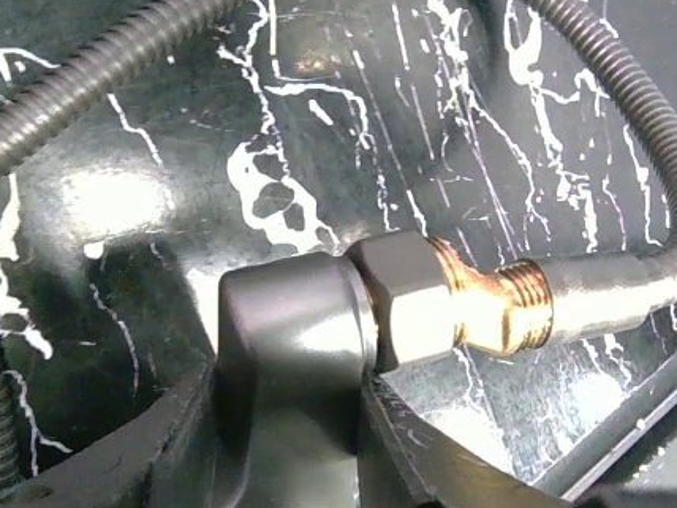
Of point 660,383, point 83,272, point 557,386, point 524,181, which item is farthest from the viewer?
point 660,383

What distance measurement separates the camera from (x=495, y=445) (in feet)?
0.916

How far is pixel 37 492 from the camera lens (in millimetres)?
69

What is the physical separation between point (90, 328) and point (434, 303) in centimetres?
11.5

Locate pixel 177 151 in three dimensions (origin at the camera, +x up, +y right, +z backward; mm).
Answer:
(33, -52, -197)

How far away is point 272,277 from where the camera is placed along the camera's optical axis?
0.122 m

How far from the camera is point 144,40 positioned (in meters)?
0.171

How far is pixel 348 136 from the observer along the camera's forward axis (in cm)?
22.8

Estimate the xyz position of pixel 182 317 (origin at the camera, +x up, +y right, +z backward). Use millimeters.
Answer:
(-21, -52, -202)

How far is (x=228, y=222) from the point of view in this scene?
20.7 cm

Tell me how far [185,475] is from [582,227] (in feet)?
0.808

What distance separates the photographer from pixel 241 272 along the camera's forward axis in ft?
0.400

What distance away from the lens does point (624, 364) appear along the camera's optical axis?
31.9cm

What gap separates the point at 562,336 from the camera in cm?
13.9

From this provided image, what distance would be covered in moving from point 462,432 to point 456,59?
15.5 cm

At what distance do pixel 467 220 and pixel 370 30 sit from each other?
0.084 metres

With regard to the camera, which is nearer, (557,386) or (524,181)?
(524,181)

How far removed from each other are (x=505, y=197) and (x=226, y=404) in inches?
6.99

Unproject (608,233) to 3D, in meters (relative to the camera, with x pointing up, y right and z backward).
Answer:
(0.009, 0.127, -0.303)

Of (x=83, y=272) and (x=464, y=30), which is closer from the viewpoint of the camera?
(x=83, y=272)

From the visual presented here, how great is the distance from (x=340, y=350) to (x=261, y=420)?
2.2 centimetres

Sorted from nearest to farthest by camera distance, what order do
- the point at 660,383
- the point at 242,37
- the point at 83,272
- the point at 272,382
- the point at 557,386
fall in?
1. the point at 272,382
2. the point at 83,272
3. the point at 242,37
4. the point at 557,386
5. the point at 660,383

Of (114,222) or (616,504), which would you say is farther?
(114,222)
